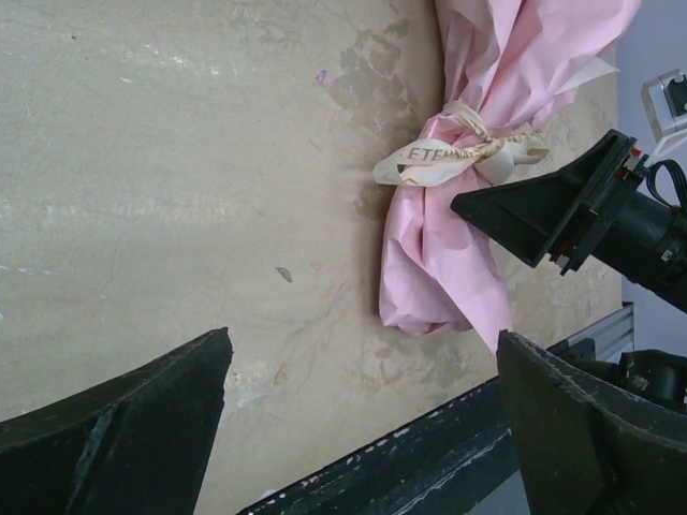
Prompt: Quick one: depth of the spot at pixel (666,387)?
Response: Approximately 45.1 cm.

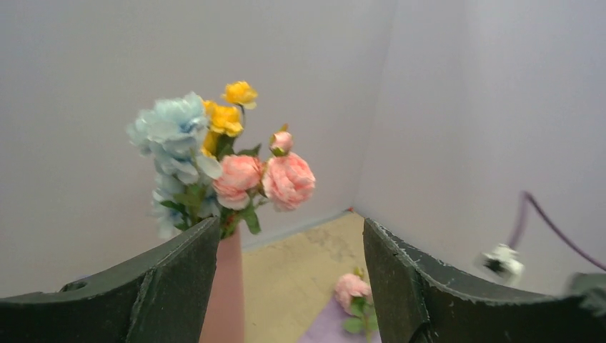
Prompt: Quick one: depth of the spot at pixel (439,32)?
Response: Approximately 80.0 cm.

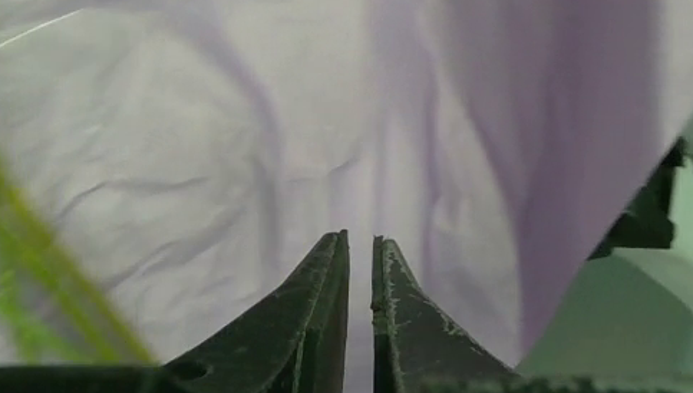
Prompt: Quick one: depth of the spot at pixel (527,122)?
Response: Approximately 31.9 cm.

